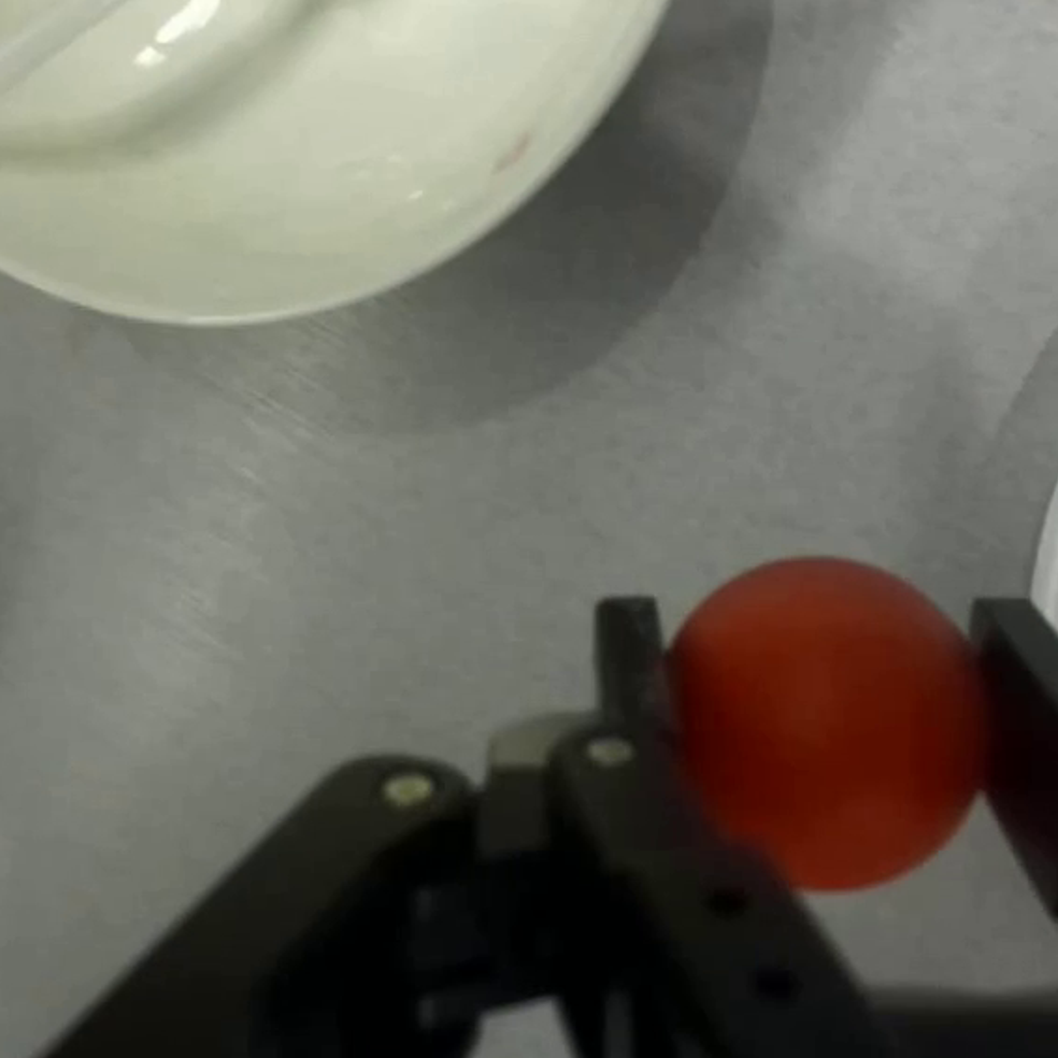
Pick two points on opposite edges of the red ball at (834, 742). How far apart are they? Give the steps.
Real size ≈ 3.9 cm
Opposite edges: (807, 559), (856, 886)
Size in pixels = √((856 - 807)² + (886 - 559)²) = 331 px
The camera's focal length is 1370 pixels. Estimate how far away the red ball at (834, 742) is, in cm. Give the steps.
Distance = focal length × real size / size in pixels = 1370 × 3.9 / 331 = 16.1 cm
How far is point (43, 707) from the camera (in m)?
0.363
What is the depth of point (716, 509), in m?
0.298
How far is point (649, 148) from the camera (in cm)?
28.1
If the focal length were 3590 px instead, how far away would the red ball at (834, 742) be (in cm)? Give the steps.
Distance = focal length × real size / size in pixels = 3590 × 3.9 / 331 = 42.3 cm
